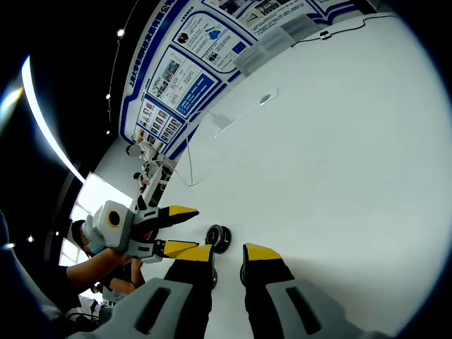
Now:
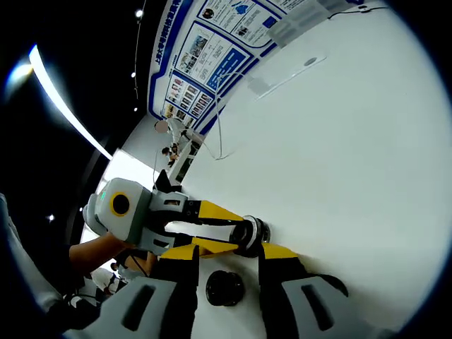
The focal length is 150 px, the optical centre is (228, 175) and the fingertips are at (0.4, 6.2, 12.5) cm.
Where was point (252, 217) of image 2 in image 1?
[218, 226]
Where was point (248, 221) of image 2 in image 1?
[216, 228]
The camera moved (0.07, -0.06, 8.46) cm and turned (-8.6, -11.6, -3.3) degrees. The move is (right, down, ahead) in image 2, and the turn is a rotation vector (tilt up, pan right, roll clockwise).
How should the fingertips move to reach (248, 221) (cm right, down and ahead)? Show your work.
Same point in image 1: (216, 228)
Lens distortion: too large to triangulate
Depth by eye ≈ 13.7 cm
Right of the camera ≈ 1.9 cm
Down from the camera ≈ 4.4 cm
From the fingertips = (right, down, depth) - fingertips = (1.9, 4.4, 13.7) - (0.4, 6.2, 12.5) = (1.5, -1.8, 1.2) cm
Between the fingers? maybe
